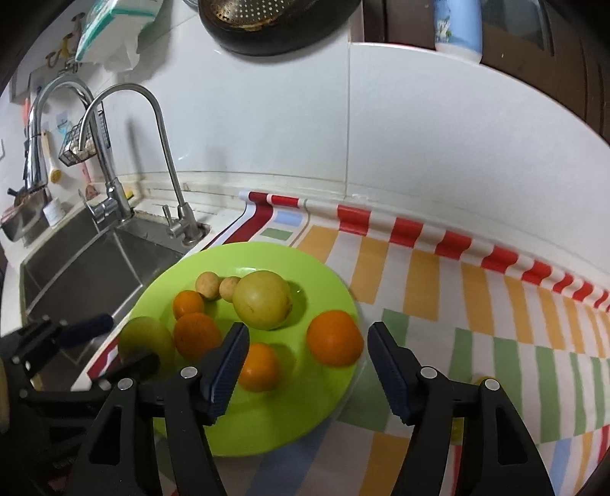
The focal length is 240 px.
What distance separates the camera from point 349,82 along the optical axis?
20.7cm

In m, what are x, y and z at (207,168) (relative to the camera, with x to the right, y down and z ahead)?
(-0.180, -0.168, 0.368)

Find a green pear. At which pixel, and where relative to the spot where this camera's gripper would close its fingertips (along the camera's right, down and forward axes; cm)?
[143, 338], offset (-12.0, 1.8, 0.4)

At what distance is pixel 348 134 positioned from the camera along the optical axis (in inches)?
9.89

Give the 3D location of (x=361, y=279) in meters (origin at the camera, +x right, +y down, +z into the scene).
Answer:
(0.057, 0.018, 0.249)

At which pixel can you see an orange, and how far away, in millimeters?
[334, 338], 151 millimeters

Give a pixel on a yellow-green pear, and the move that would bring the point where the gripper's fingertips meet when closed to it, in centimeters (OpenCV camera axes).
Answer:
(262, 300), offset (-3.6, -0.8, 4.6)

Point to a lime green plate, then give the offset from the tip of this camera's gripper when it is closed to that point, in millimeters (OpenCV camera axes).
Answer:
(290, 263), offset (-20, -35, 118)

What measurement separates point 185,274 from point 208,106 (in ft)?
0.86

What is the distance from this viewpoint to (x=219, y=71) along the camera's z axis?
0.785 feet

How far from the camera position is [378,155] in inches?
9.99

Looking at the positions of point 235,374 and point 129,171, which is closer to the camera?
point 235,374

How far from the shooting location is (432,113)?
19.3cm

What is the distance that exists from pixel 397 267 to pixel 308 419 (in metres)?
0.19

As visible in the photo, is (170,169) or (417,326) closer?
(417,326)

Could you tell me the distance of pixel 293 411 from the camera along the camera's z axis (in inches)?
5.33

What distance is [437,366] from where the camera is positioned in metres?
0.17

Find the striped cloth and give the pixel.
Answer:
[477, 317]

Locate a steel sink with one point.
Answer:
(84, 263)

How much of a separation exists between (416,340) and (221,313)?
7.20 inches

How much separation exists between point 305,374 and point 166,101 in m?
0.48

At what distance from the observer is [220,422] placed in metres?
0.13

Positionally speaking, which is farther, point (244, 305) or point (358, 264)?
point (358, 264)
